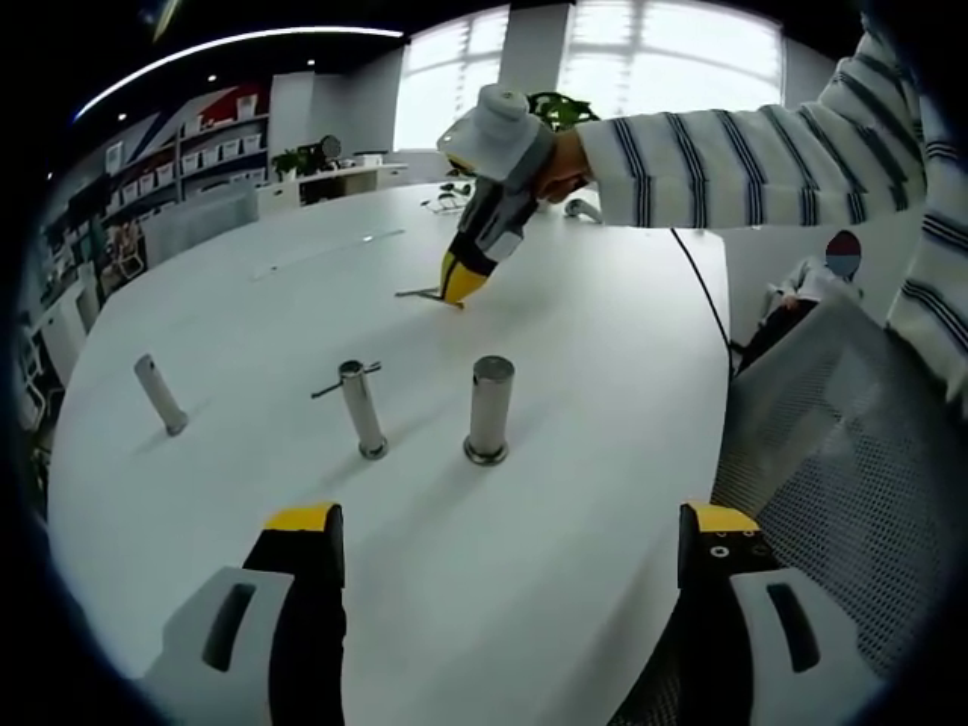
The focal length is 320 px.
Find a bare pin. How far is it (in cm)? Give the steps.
Pixel: (487, 410)
Opposite edges: (471, 408), (507, 412)
Apparent size = sqrt((507 - 471)^2 + (412 - 408)^2) = 36 px
True size: about 1.8 cm
Distance = focal length * true size / apparent size = 320 * 1.8 / 36 = 16.0 cm
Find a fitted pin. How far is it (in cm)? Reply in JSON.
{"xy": [360, 410], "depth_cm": 15.2}
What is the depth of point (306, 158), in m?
2.19
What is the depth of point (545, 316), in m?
0.33
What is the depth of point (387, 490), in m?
0.16
